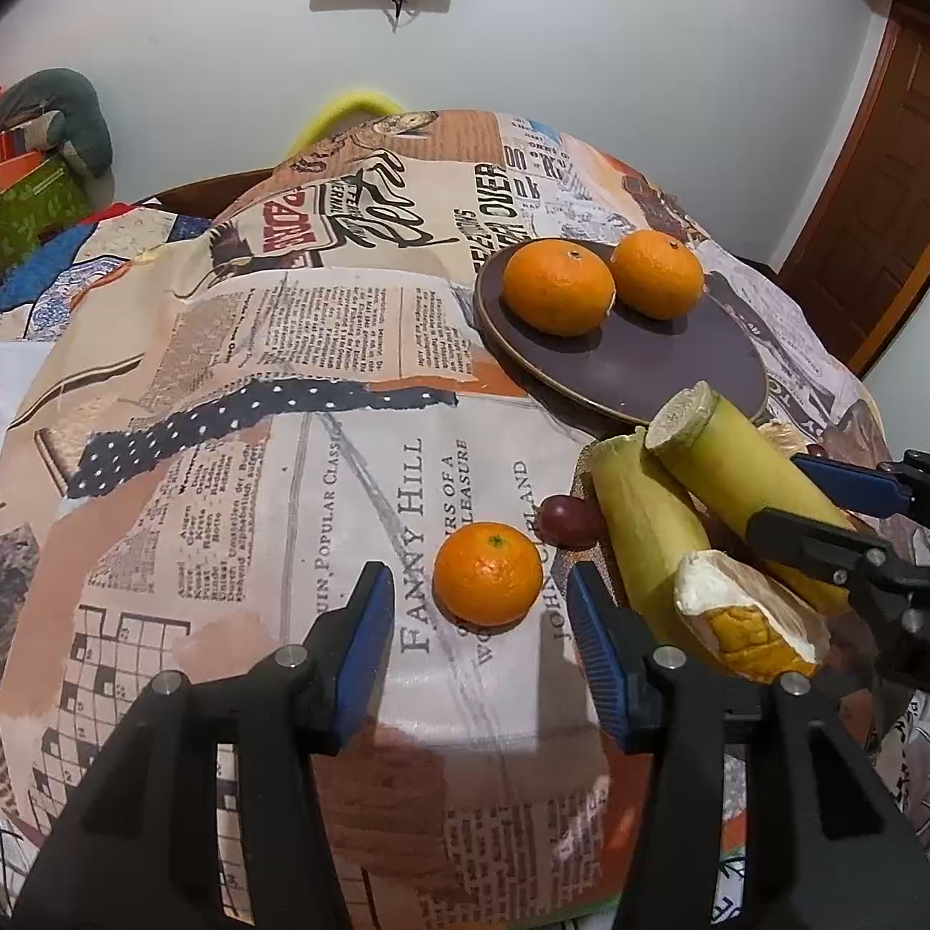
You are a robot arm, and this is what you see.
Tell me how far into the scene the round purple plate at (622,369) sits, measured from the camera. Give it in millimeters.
238 mm
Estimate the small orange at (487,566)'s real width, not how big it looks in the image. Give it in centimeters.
3.3 cm
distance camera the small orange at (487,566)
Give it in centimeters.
12.6 cm
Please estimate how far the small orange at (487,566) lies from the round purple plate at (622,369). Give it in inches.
6.3 in
